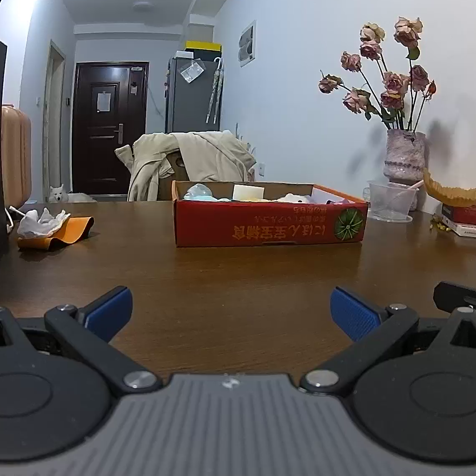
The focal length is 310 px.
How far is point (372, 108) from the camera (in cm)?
84.0
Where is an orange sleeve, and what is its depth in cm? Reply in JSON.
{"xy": [75, 229], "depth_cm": 46.0}
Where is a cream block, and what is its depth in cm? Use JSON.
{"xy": [247, 191], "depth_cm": 59.3}
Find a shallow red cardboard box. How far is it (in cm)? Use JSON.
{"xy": [269, 223], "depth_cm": 47.5}
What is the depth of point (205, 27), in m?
3.46
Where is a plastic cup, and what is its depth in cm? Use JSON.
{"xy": [390, 205], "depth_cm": 69.3}
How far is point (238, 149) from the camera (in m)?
1.34
